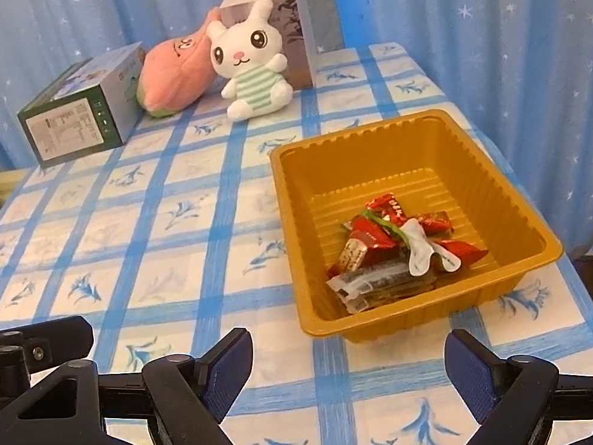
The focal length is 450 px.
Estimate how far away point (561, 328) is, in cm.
34.8
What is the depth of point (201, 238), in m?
0.51
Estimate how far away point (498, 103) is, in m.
0.94
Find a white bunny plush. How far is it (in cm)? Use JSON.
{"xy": [245, 50], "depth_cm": 64.3}
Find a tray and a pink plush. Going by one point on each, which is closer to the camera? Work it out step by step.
Tray: pixel (421, 158), depth ≈ 53.7 cm
Pink plush: pixel (178, 71), depth ≈ 72.4 cm
Depths: 53.7 < 72.4
Closer to the camera: tray
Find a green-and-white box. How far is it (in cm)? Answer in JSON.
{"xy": [89, 109], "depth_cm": 67.2}
